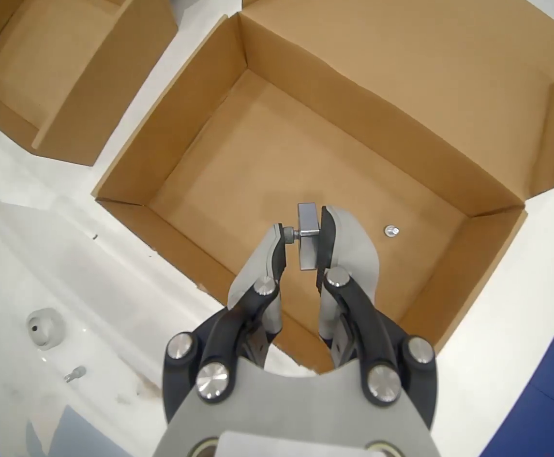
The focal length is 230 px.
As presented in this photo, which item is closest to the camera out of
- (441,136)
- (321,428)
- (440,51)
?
(321,428)

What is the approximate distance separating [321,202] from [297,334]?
0.137 metres

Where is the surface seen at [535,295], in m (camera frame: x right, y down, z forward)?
(0.287, 0.075, 0.222)

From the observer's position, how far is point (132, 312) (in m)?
0.280

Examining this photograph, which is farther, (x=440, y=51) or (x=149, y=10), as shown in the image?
(x=149, y=10)

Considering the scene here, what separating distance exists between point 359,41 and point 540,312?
0.344 m

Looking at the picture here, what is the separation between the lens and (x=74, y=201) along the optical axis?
295 mm

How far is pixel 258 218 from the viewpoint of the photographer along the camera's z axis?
25.8 centimetres

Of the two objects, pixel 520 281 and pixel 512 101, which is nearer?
pixel 512 101

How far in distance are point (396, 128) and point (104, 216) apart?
34.1cm

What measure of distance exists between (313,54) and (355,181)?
0.418 feet

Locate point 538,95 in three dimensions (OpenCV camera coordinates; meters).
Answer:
(0.259, -0.133, 0.191)

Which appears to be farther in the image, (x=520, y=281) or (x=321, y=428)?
(x=520, y=281)

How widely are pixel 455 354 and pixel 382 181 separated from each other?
202mm

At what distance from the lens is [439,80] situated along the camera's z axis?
0.634 ft

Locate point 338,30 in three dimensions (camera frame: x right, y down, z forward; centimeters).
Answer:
(5.8, -18.5, 20.2)

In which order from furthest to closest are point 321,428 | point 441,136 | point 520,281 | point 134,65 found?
1. point 134,65
2. point 520,281
3. point 441,136
4. point 321,428

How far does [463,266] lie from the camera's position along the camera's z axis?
0.641 ft

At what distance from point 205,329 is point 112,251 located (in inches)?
10.55

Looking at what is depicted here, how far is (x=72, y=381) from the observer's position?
0.941 feet

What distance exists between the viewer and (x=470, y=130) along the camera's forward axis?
18.1 centimetres

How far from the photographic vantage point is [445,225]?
23.4 cm

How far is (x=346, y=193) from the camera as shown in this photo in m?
0.249
